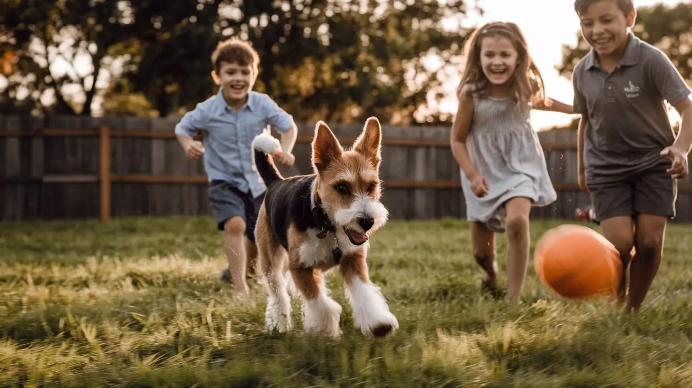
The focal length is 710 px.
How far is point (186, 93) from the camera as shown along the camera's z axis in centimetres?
1925

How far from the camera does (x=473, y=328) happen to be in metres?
4.01

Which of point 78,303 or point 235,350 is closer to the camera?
point 235,350

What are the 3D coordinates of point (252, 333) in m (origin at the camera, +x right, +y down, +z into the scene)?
(-0.51, 0.77, 3.91)

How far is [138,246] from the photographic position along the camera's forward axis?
30.2 ft

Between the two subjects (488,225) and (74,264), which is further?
(74,264)

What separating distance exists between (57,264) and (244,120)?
2732 mm

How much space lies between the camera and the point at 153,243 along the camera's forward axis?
9.46m

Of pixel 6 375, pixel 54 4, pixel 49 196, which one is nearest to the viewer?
pixel 6 375

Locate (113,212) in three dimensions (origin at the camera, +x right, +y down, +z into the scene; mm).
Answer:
(-4781, 374, 14641)

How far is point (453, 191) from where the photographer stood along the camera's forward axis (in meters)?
15.8

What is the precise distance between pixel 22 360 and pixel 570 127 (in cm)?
2306

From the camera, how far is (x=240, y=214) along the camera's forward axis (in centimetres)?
577

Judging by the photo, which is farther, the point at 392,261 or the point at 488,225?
the point at 392,261

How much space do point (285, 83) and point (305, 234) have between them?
1849 centimetres

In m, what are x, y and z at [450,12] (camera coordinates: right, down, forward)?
(3.47, -6.00, 23.62)

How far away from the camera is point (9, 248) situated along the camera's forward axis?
9.39 m

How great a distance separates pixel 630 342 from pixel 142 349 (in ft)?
8.18

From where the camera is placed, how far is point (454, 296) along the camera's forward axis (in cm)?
514

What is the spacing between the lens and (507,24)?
17.5 ft

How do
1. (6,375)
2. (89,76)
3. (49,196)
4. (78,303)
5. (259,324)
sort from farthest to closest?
(89,76)
(49,196)
(78,303)
(259,324)
(6,375)

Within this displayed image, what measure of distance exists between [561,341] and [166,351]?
1994 millimetres

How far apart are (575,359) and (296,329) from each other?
1.49m
